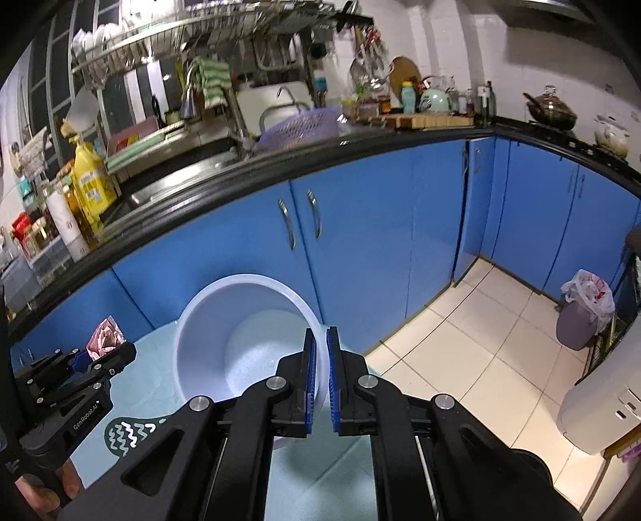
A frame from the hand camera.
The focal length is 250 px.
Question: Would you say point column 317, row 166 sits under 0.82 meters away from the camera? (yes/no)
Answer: yes

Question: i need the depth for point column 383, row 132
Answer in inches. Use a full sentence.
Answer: The estimated depth of point column 383, row 132 from the camera is 23.0 inches.

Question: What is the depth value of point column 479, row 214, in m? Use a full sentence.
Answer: The estimated depth of point column 479, row 214 from the camera is 1.012 meters.

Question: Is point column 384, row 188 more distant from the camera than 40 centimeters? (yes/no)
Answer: yes

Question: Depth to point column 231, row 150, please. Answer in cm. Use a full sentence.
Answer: In this image, the depth of point column 231, row 150 is roughly 79.1 centimeters.

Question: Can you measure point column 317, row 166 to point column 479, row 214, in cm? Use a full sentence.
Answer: Point column 479, row 214 lies at a distance from point column 317, row 166 of about 96.8 centimeters.

